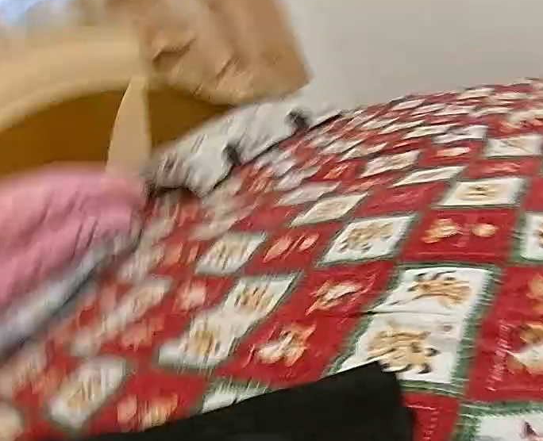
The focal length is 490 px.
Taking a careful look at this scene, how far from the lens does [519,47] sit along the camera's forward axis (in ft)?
5.62

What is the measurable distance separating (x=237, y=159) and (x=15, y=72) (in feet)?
2.02

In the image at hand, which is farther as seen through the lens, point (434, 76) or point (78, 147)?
point (434, 76)

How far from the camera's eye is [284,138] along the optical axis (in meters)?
1.24

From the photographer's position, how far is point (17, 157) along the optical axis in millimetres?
1055

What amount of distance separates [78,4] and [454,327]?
1.37 metres

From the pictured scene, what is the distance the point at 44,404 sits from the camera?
0.43 meters

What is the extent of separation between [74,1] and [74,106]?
35.2 centimetres

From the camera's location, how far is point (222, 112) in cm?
158.6

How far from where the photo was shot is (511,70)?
1.76 m

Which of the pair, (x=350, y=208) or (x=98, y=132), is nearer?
(x=350, y=208)

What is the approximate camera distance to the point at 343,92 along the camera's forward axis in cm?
212.2

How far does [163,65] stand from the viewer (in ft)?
4.58

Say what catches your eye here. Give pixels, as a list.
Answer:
- pants (340, 429)

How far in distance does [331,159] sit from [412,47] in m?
1.30

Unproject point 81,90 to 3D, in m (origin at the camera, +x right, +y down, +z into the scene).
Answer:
(-0.506, -0.356, 1.196)

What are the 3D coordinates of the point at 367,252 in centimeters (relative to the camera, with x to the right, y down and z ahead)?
(9.0, 3.0, 45.7)
